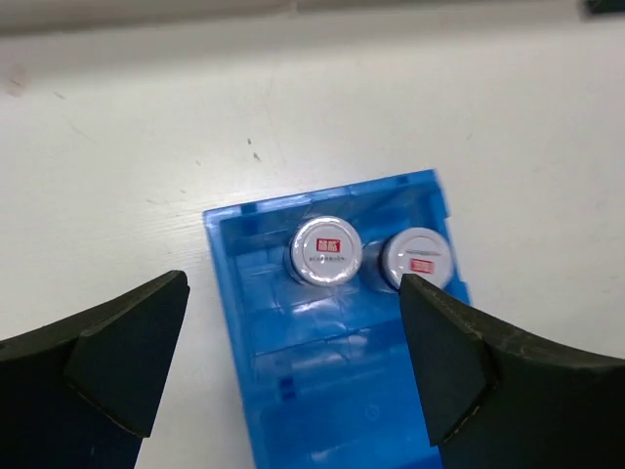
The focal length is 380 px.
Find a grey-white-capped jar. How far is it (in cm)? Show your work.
Position in the image: (324, 251)
Edges: (323, 216), (323, 285)
Apparent size = 285 − 216 = 69 px
Actual size ≈ 6.0 cm
Distance = focal length × actual size ÷ apparent size = 380 × 6.0 ÷ 69 = 33.0 cm
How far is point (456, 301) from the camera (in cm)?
11.1
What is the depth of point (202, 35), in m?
0.449
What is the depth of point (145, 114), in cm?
42.5
